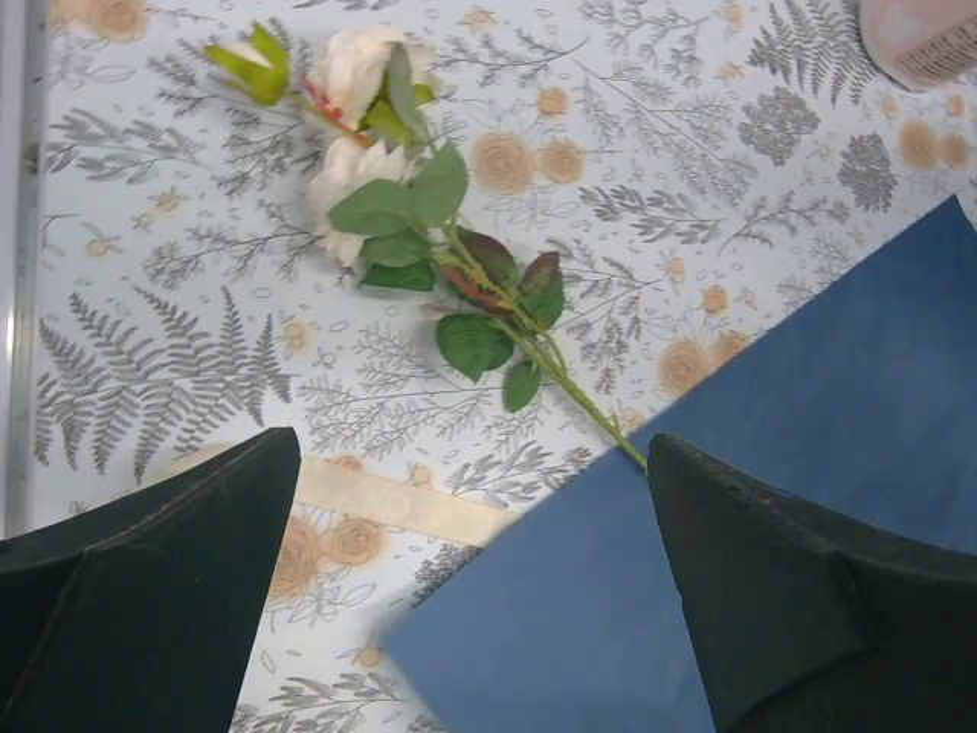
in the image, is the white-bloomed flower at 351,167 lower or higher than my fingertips higher
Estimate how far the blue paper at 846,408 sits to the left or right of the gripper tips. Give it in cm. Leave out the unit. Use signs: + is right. 27.8
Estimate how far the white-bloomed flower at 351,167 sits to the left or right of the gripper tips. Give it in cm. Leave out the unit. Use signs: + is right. -6.2
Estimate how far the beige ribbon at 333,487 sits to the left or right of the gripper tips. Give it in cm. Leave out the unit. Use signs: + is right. -7.9
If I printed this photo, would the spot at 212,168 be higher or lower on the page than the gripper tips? higher
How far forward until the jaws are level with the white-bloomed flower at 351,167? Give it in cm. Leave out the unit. 18.8
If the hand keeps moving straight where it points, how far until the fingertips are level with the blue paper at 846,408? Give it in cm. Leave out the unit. 18.4
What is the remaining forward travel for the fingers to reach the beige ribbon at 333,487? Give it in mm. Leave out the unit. 83
